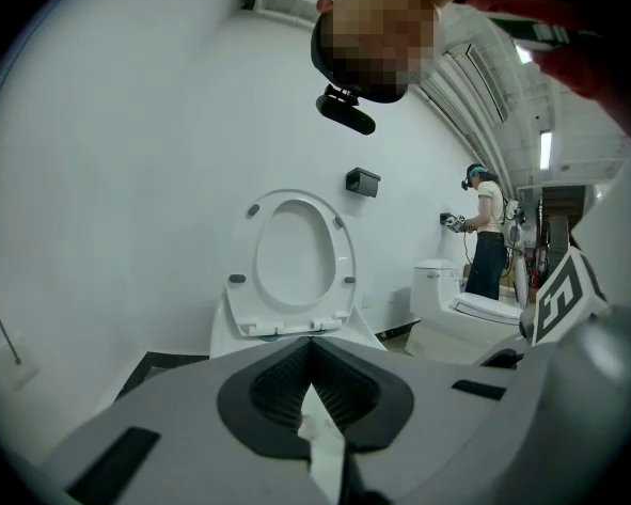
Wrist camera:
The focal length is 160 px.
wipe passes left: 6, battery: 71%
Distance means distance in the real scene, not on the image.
Input: distance between the spot at pixel (211,138) and the spot at pixel (372,220)?
Output: 95.4 cm
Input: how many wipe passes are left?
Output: There are 6 wipe passes left.
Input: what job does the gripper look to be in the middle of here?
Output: It looks like a bathroom task at a toilet, possibly cleaning it or moving its seat.
Input: how far the spot at pixel (305,151) from the raised seat at (293,256)
Output: 62.9 cm
Input: Let me know the depth of the raised seat at (293,256).
Output: 43.8 cm
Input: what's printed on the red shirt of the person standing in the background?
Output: That person's shirt is white, not red.
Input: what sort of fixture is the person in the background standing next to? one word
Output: Toilet
